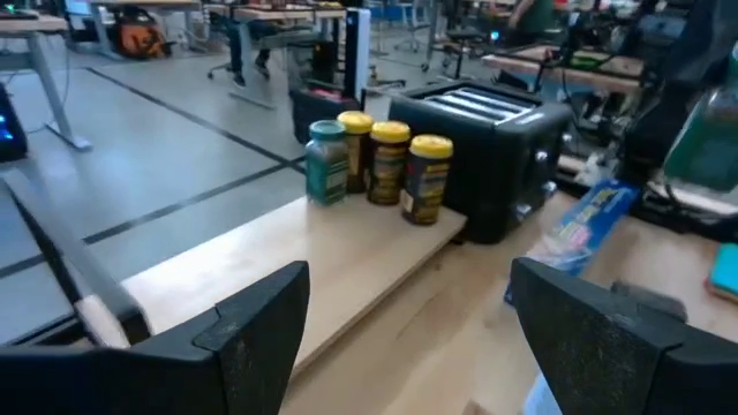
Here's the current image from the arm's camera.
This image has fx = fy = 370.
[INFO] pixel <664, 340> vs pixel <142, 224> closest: pixel <664, 340>
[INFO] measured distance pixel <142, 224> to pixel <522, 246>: 196 centimetres
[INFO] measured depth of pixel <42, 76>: 252 centimetres
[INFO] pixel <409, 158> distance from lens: 46 centimetres
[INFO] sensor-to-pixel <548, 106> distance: 59 centimetres
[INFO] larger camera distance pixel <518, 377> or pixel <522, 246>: pixel <522, 246>
